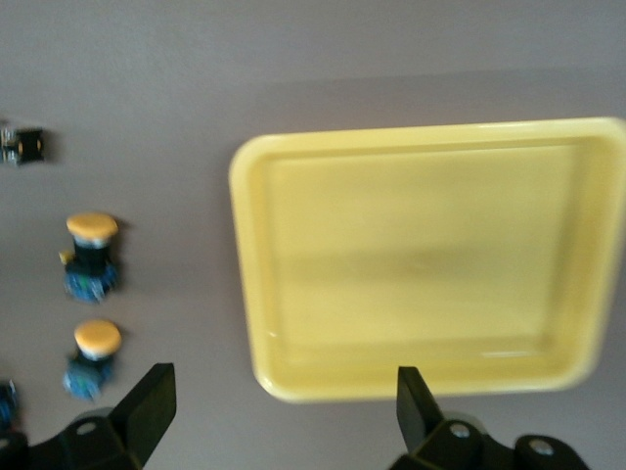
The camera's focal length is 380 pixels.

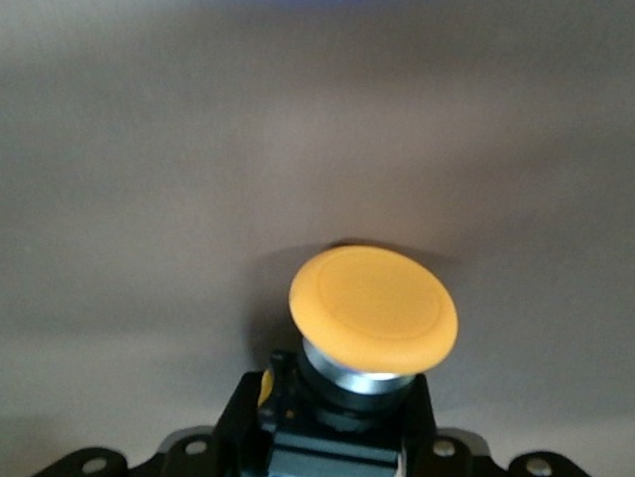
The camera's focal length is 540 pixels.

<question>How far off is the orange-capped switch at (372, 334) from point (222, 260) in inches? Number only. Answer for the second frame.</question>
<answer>1.8</answer>
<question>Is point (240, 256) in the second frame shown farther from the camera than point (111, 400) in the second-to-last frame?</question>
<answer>no</answer>
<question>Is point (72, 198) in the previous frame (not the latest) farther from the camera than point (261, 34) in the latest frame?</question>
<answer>yes</answer>
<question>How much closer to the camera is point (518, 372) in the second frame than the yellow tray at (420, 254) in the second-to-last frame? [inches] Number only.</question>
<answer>8.0</answer>
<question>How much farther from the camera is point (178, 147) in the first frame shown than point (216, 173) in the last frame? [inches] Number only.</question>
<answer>7.8</answer>
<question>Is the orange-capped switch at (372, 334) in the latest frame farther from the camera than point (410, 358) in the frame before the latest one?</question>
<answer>no</answer>
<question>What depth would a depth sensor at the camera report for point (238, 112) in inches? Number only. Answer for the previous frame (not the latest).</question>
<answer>12.7</answer>
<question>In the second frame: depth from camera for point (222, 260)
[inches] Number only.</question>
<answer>5.8</answer>
